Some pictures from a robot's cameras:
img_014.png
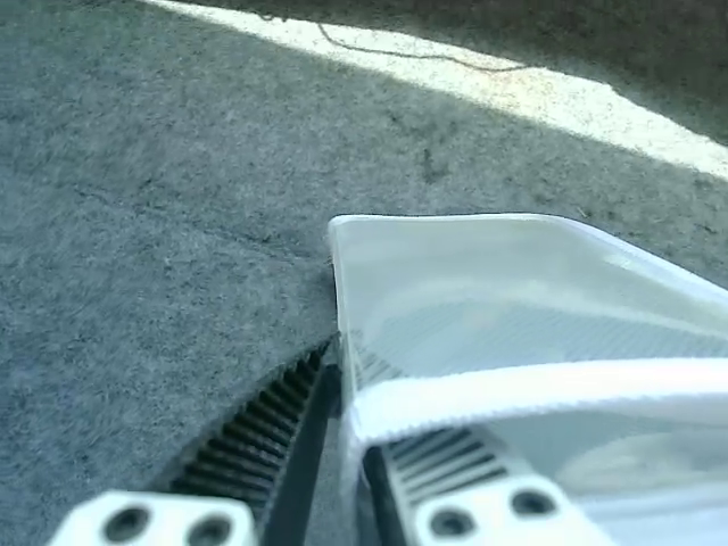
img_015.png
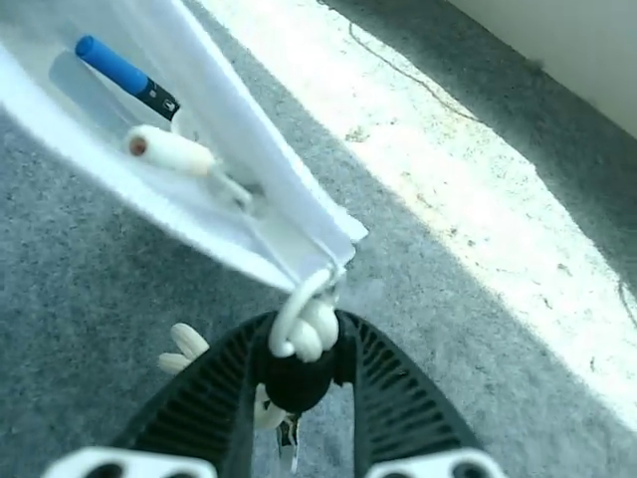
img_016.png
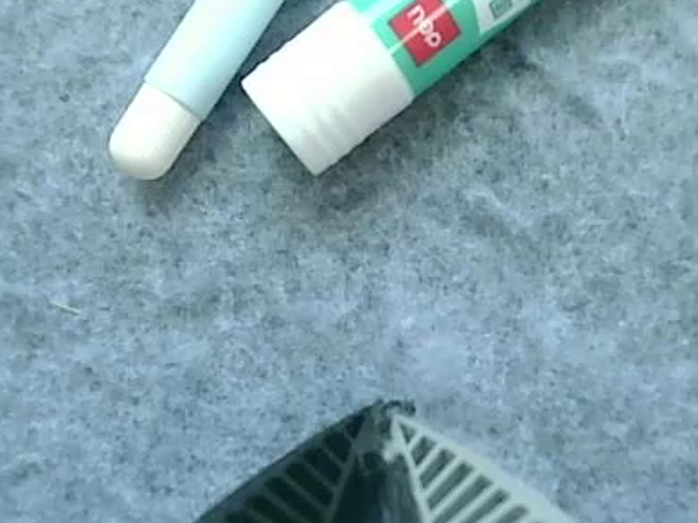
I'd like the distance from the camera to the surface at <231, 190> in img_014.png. 33 cm
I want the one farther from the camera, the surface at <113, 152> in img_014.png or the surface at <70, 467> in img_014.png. the surface at <113, 152> in img_014.png
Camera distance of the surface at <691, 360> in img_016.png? 13 cm
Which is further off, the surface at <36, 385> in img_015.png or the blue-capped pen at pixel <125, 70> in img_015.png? the surface at <36, 385> in img_015.png
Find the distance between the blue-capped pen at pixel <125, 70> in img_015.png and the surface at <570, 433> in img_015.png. 27 cm
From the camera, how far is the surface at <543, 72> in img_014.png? 36 cm
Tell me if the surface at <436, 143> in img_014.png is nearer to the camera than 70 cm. yes
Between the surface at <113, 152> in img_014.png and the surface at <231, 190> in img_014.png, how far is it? 8 cm
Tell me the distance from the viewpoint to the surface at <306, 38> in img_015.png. 39 cm
